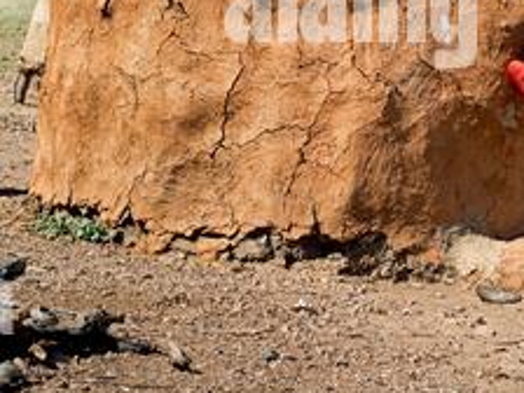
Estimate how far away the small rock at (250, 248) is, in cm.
718.8
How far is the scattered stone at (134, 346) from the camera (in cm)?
573.8
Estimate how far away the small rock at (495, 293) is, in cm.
701.2
